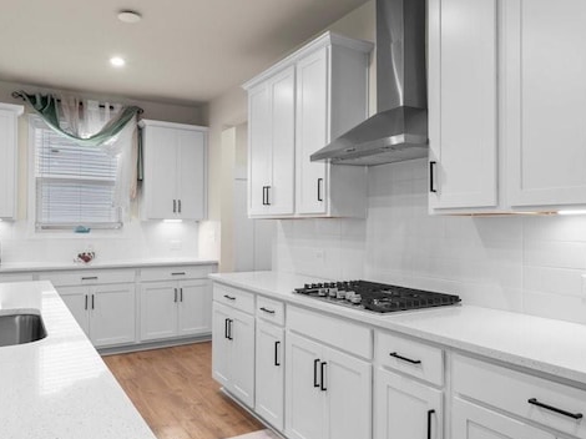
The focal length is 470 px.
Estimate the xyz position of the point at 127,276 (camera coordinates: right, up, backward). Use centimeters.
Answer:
(-171, -59, -492)

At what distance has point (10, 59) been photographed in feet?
13.9

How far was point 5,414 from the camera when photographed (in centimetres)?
98

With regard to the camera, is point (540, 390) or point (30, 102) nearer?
point (540, 390)

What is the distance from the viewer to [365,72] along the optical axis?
3.11m

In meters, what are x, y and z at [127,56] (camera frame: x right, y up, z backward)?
(-1.45, 1.43, -4.17)

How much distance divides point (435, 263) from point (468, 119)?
34.0 inches

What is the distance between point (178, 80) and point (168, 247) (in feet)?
6.63

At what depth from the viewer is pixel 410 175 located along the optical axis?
2.75 metres

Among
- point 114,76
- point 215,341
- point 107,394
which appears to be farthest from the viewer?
point 114,76

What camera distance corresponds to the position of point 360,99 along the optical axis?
310cm

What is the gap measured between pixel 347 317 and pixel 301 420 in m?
0.78

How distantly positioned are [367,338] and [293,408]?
32.9 inches

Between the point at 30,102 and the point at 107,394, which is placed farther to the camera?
the point at 30,102

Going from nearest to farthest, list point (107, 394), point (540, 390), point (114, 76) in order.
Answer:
point (107, 394)
point (540, 390)
point (114, 76)

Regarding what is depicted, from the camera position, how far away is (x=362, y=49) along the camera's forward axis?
3.07 metres

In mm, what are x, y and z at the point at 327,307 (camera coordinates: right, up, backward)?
(170, -434, -2349)

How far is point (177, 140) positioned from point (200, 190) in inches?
24.9

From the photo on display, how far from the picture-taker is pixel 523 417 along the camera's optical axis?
1.49 meters

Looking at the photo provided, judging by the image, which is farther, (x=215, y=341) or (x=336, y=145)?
(x=215, y=341)

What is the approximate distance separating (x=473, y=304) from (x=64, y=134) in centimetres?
447

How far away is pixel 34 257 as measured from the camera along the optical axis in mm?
5033

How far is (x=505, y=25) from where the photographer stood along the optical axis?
1.89m
